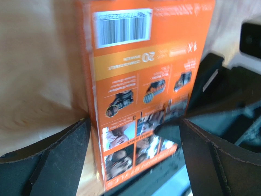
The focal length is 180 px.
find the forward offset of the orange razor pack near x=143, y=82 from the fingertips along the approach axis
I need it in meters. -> 0.010 meters
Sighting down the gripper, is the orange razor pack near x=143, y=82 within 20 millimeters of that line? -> No
